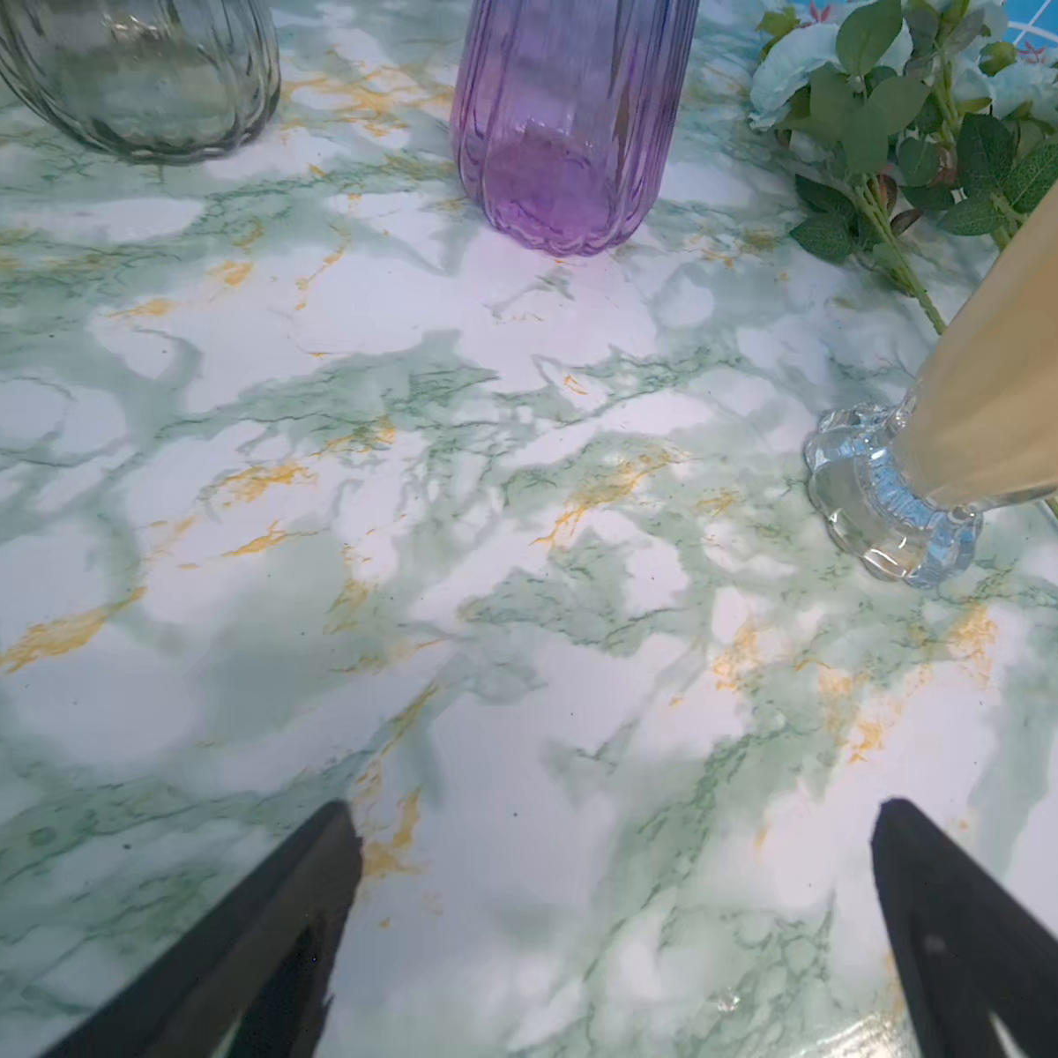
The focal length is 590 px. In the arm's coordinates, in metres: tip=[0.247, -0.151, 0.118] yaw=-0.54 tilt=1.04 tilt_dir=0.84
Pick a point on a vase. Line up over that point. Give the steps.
Vase: pixel (568, 90)
Going straight down, the gripper lands at: (502, 852)
Offset right in the picture ≈ -0.007 m (measured parallel to the ground, though from here the point appears right of the landing spot)
Offset up in the picture ≈ 0.263 m
Picture right, in the arm's axes = (cos(yaw), sin(yaw)) = (cos(-0.54), sin(-0.54)) = (0.858, -0.514)
Picture up, in the arm's axes = (-sin(yaw), cos(yaw)) = (0.514, 0.858)
Move = offset right × picture right + offset up × picture up = -0.007 × (0.858, -0.514) + 0.263 × (0.514, 0.858) = (0.129, 0.229) m
Goal = tip + move = (0.247, -0.151) + (0.129, 0.229) = (0.376, 0.078) m
Distance to move = √(0.129² + 0.229²) = 0.263 m
Already lined up (within 0.02 m)? 0.263 ≥ 0.02, so no
